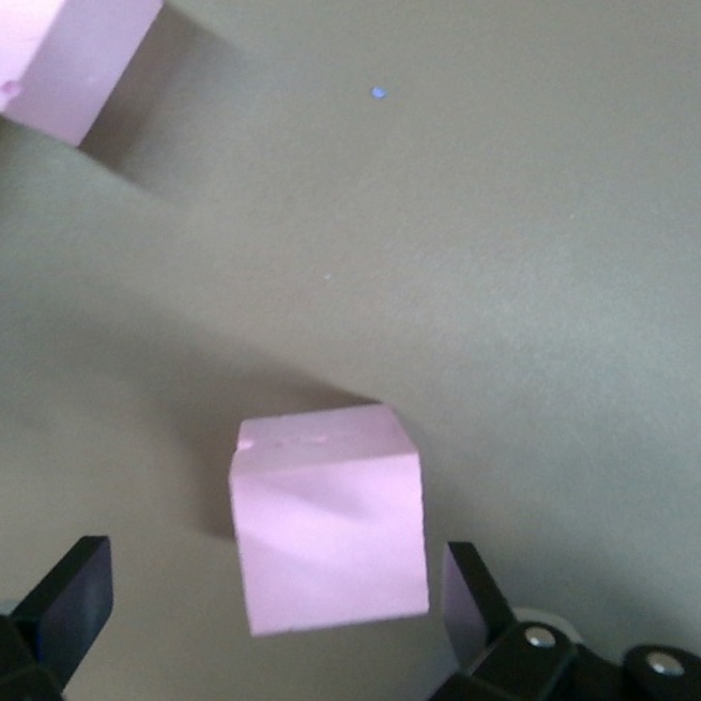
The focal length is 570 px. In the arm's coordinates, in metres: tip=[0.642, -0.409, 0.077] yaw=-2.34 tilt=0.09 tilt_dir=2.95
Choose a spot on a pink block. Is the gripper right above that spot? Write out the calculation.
Pink block: at (332, 533)
Going straight down, the gripper lands at: (279, 534)
Error right in the picture ≈ 0.018 m
Error up in the picture ≈ 0.000 m
Picture right, in the arm's axes = (cos(yaw), sin(yaw)) = (cos(-2.34), sin(-2.34)) = (-0.696, -0.718)
Picture up, in the arm's axes = (-sin(yaw), cos(yaw)) = (0.718, -0.696)
Move = error right · picture right + error up · picture up = 0.018 · (-0.696, -0.718) + 0.000 · (0.718, -0.696) = (-0.013, -0.013) m
New position = tip + move = (0.642, -0.409) + (-0.013, -0.013) = (0.629, -0.422) m
Distance to move = √((-0.013)² + (-0.013)²) = 0.018 m
Lined up (within 0.02 m)? 0.018 < 0.02, so yes
